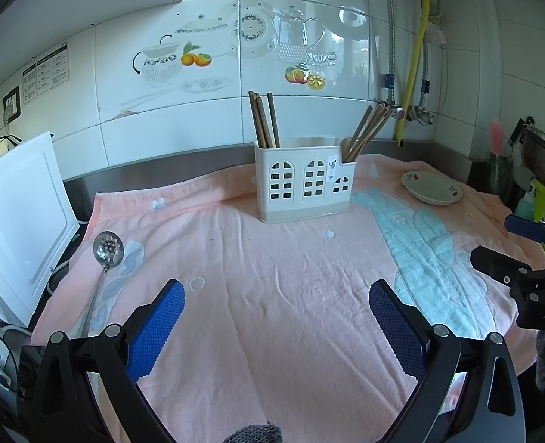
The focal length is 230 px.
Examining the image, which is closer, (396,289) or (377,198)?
(396,289)

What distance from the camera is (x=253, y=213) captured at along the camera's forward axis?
46.1 centimetres

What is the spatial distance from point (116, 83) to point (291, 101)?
15.81 inches

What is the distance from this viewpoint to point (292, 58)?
41.7cm

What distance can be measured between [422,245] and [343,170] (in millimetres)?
210

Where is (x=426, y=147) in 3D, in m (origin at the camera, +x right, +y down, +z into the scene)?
(0.510, -0.244, 0.609)

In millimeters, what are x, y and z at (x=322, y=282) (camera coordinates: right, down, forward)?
(70, 85, 308)

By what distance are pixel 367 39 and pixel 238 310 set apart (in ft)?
2.153

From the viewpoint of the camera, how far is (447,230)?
0.391m

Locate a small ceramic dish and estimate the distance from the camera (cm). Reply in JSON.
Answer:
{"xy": [432, 188], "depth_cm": 53.4}

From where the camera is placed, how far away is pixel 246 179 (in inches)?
19.67

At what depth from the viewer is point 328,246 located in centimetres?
37.4

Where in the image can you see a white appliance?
(17,218)

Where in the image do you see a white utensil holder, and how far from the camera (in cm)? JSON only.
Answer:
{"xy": [304, 181], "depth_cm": 40.4}

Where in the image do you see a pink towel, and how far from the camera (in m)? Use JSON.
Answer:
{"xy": [275, 293], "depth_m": 0.295}

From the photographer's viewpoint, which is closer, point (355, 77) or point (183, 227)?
point (183, 227)

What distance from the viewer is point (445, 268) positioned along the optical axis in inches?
12.11

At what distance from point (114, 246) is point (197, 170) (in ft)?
0.789

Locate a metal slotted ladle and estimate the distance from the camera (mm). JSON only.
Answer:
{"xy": [107, 252], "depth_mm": 322}

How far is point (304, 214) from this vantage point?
1.447 ft

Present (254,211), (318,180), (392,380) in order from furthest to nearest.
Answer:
1. (254,211)
2. (318,180)
3. (392,380)

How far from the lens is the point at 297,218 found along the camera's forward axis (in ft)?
1.448
